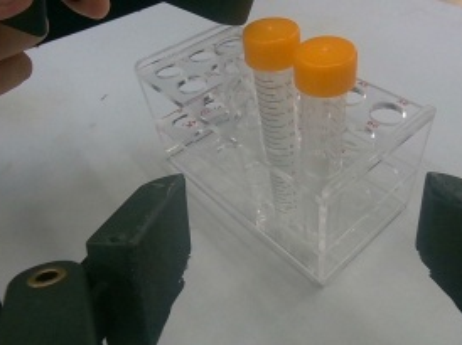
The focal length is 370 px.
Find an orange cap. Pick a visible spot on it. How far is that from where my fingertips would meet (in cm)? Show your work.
Where the fingertips would meet: pixel (306, 223), depth ~ 11.2 cm
Orange cap: pixel (326, 54), depth ~ 11.6 cm
Forward = object depth - fingertip depth = 11.6 - 11.2 = 0.4 cm
Right of the fingertips ~ 0.7 cm
Down from the fingertips ~ -5.3 cm
Total distance = sqrt(forward**2 + right**2 + down**2) = sqrt(0.4**2 + 0.7**2 + (-5.3)**2) = 5.4 cm
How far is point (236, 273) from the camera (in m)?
0.21
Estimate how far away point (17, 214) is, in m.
0.25
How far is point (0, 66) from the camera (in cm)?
16.5
